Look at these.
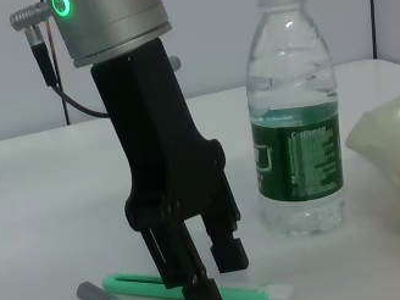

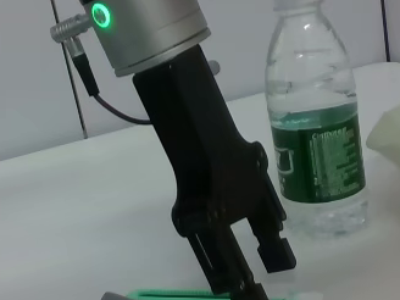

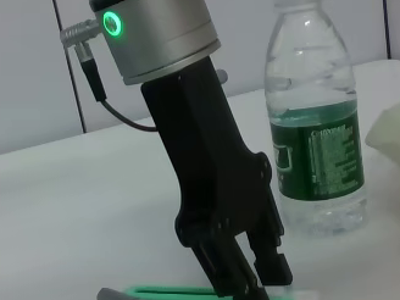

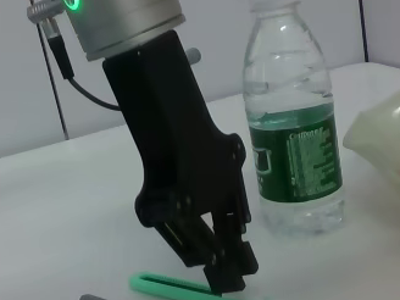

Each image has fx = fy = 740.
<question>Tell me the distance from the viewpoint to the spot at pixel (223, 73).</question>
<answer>92.1 cm</answer>
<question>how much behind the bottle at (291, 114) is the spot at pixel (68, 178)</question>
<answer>24.2 cm</answer>
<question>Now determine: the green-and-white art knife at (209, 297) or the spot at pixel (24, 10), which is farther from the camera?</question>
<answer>the spot at pixel (24, 10)</answer>
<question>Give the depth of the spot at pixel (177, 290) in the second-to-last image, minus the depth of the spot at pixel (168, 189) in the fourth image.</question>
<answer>8.0 cm</answer>
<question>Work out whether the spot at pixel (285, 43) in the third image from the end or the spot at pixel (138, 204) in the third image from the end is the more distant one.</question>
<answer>the spot at pixel (138, 204) in the third image from the end</answer>
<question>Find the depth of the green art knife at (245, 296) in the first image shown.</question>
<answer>43.5 cm</answer>
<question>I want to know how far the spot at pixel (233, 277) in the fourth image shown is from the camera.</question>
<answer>42.7 cm</answer>
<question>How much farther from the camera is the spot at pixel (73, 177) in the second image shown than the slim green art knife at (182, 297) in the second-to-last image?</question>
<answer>28.4 cm</answer>
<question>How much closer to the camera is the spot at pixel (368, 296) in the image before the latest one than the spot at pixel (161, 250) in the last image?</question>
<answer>10.5 cm</answer>
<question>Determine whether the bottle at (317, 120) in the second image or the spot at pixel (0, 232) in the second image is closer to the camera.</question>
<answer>the bottle at (317, 120) in the second image</answer>
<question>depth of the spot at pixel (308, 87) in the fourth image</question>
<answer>48.9 cm</answer>
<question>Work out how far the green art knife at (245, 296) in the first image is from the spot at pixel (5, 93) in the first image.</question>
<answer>49.7 cm</answer>
